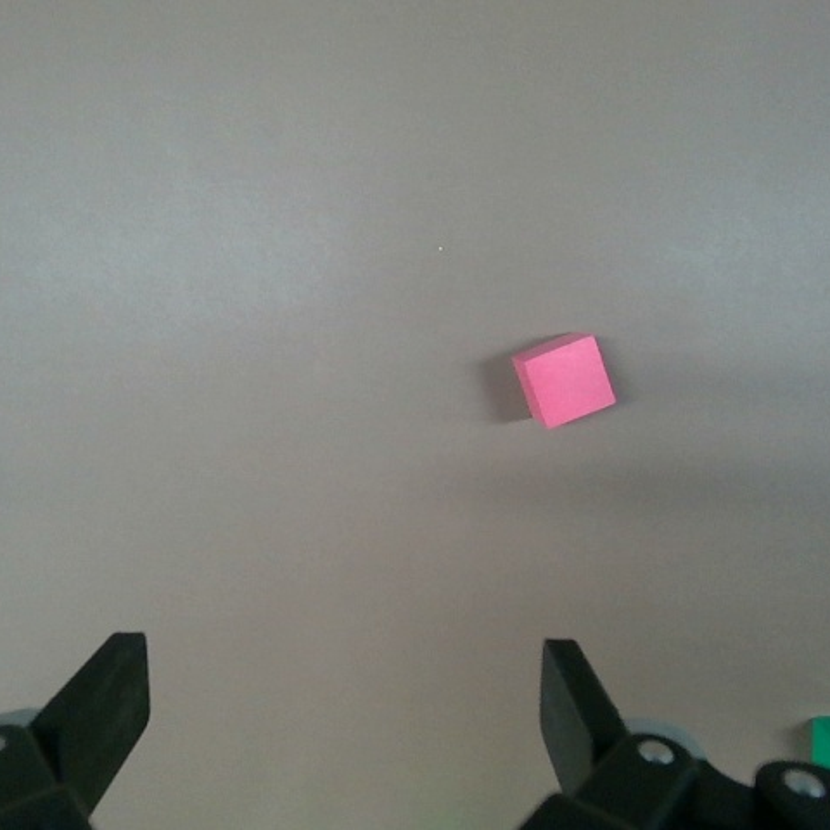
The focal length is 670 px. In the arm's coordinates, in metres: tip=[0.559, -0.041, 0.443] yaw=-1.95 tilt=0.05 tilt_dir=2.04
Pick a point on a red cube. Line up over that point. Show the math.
Red cube: at (562, 383)
Spot straight below the gripper: (393, 428)
Offset right in the picture ≈ 0.139 m
Offset up in the picture ≈ 0.043 m
Picture right, in the arm's axes = (cos(yaw), sin(yaw)) = (cos(-1.95), sin(-1.95)) = (-0.370, -0.929)
Picture up, in the arm's axes = (-sin(yaw), cos(yaw)) = (0.929, -0.370)
Move = offset right × picture right + offset up × picture up = 0.139 × (-0.370, -0.929) + 0.043 × (0.929, -0.370) = (-0.011, -0.145) m
New position = tip + move = (0.559, -0.041) + (-0.011, -0.145) = (0.548, -0.186) m
Distance to move = √((-0.011)² + (-0.145)²) = 0.145 m
Lined up to begin with (within 0.02 m)? 0.145 ≥ 0.02, so no
